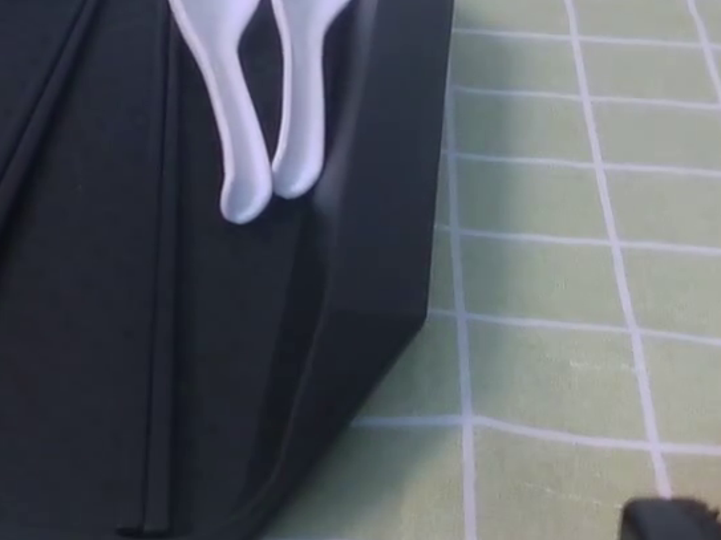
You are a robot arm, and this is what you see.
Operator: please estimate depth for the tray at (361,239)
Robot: 12.3 inches
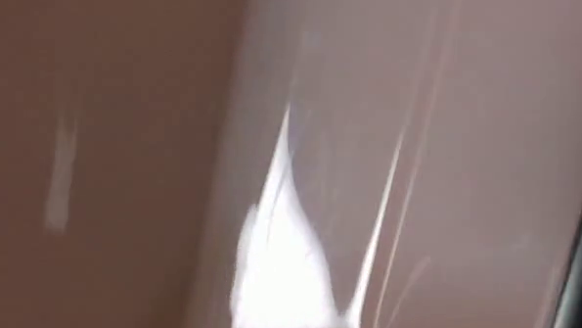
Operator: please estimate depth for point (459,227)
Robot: 6.9 inches
